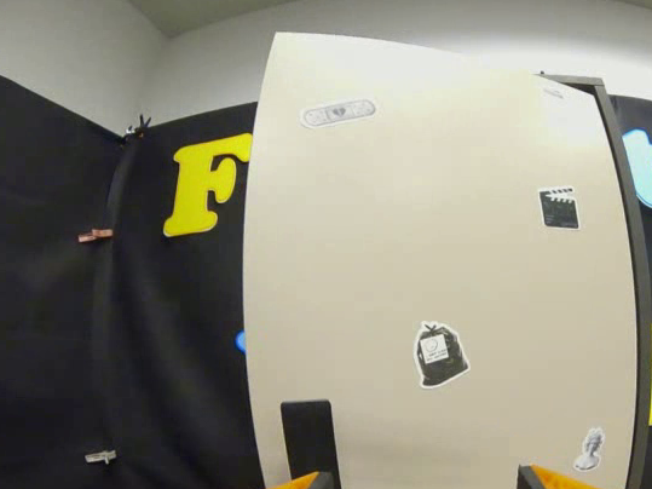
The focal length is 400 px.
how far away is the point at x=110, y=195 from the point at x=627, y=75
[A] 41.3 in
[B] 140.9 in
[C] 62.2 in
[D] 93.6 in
C
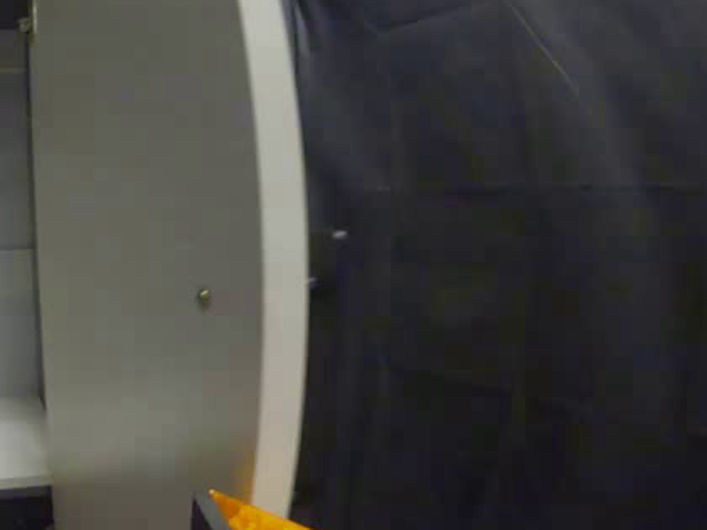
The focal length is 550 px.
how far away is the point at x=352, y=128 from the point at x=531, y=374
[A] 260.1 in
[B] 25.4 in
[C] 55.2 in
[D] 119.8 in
B
